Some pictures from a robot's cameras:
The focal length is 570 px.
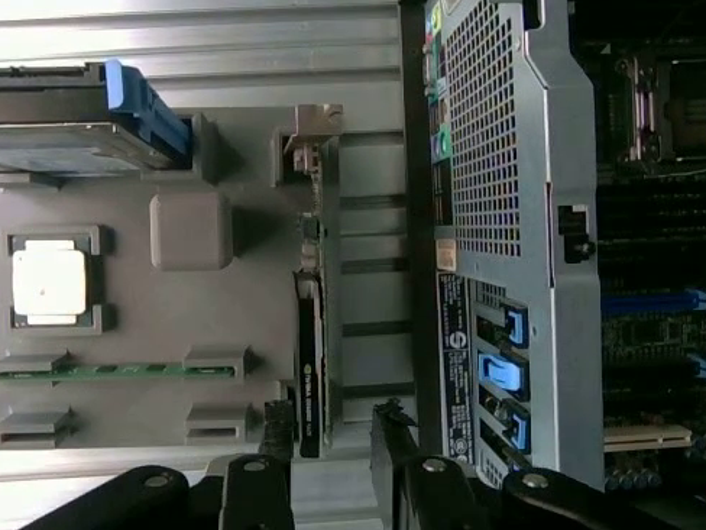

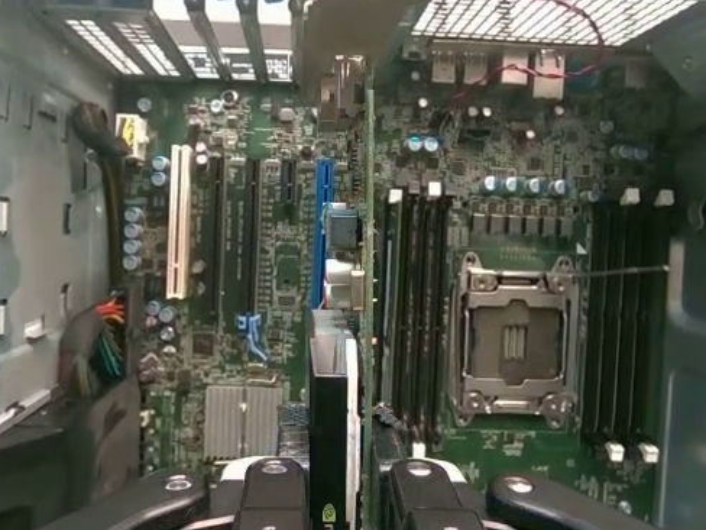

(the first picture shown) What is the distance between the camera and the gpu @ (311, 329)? Looks like 27.7 centimetres.
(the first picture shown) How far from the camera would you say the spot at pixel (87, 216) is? It's roughly 33.4 centimetres from the lens.
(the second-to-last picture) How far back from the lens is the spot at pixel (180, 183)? 33.0 centimetres from the camera.
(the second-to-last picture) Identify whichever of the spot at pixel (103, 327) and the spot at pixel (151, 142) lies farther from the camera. My answer is the spot at pixel (103, 327).
